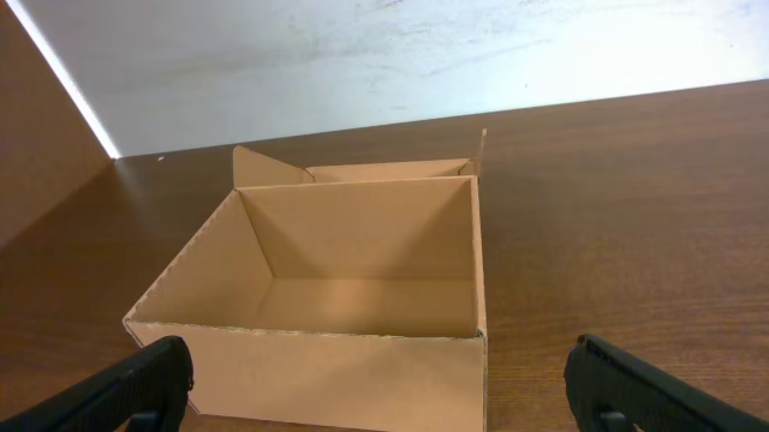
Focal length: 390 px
Is the container at (314, 367) left or right of the gripper, and by how much?
A) left: 3.8cm
B) right: 3.8cm
-> A
Is the container at (314, 367) still farther away than 5.1cm along the line the tool tip is pointing?
A) No
B) Yes
-> B
To point my fingers straight at the container at (314, 367), up or down in my image?
A) down
B) up
-> A
